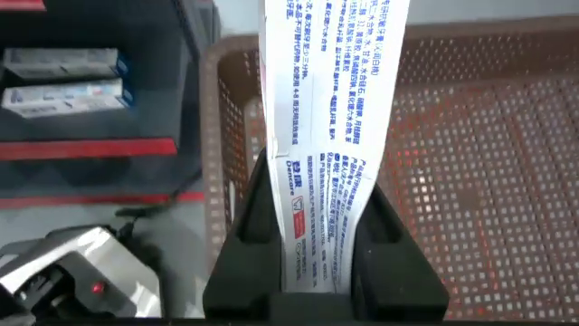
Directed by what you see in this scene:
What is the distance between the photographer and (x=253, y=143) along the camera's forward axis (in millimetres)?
370

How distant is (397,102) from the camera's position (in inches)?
15.61

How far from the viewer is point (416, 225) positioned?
1.188 feet

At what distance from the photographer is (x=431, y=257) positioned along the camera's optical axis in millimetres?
354

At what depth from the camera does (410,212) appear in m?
0.367

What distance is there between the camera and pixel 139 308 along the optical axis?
0.794m

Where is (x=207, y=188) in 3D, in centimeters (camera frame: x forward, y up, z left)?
(27.7, -2.5, 7.6)

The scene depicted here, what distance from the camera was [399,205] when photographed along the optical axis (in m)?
0.369

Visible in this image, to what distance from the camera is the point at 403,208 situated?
1.205ft

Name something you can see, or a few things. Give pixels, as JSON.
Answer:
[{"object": "held toothpaste box", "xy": [330, 108]}]
